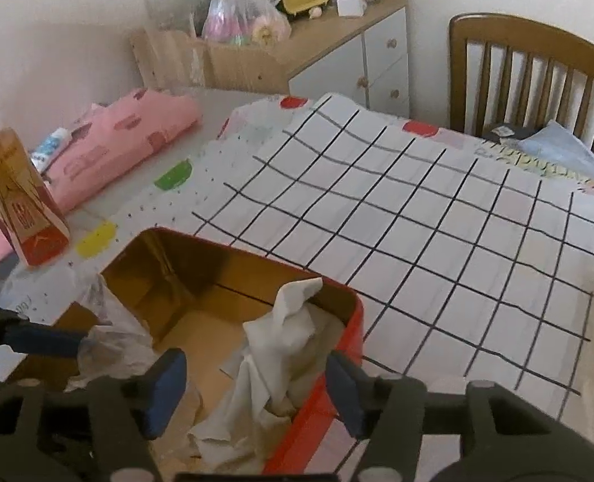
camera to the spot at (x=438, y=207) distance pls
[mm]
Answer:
378
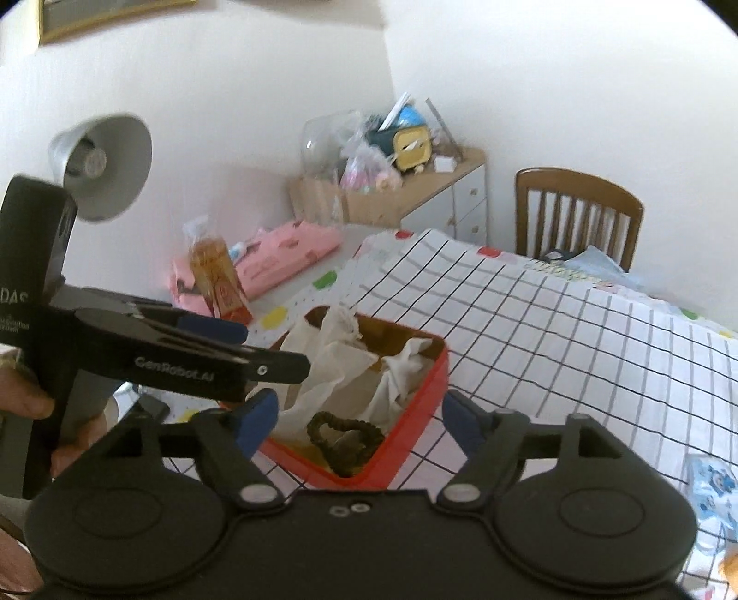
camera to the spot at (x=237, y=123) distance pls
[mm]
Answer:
711
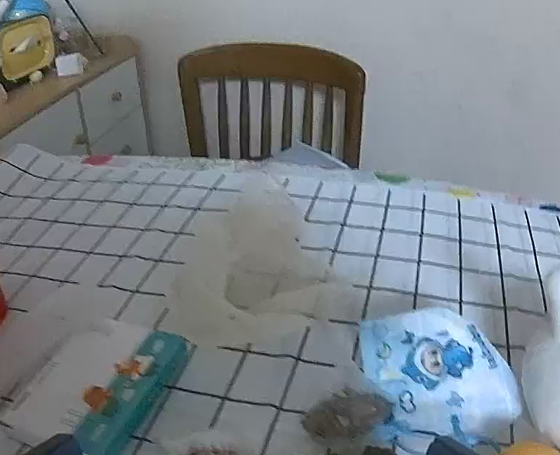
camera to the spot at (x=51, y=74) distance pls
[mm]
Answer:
1096
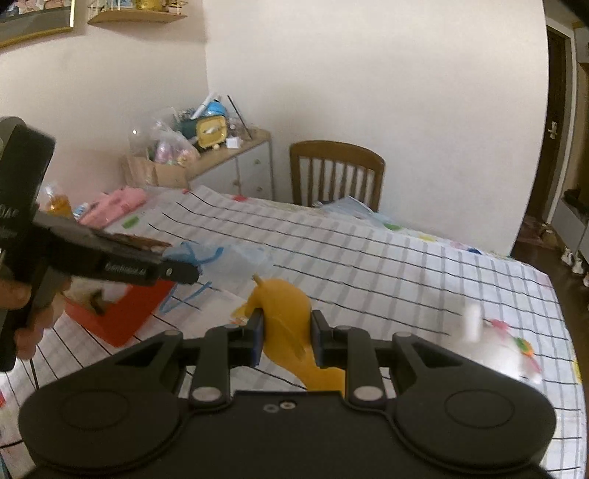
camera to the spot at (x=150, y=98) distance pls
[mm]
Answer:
902
